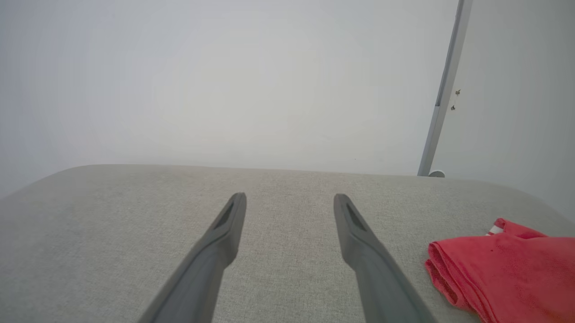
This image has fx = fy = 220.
- What distance separates the point at (x=206, y=210) from the camera? Tell me briefly.
- The camera is 12.8 inches from the point at (x=206, y=210).
- Kindly provide the distance between the point at (x=206, y=210) and the garment near (x=507, y=269). Tell me briefly.
- About 13.4 inches apart.
- Estimate depth: the point at (x=120, y=99). Tell me briefly.
- The depth is 19.7 inches.
- Find the distance between the garment near (x=507, y=269) and the camera. Tell me briefly.
- Roughly 7.0 inches.
